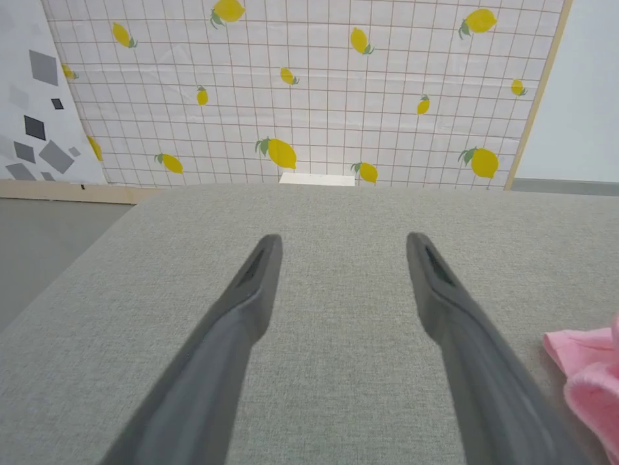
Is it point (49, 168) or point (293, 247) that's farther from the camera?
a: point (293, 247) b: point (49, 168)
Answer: b
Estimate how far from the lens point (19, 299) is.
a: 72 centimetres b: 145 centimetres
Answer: a
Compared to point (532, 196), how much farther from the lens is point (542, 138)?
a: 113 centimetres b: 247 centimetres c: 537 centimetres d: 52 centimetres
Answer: d
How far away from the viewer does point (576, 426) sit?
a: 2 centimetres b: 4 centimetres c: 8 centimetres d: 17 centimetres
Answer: d
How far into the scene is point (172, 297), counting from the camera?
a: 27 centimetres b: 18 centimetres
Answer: a
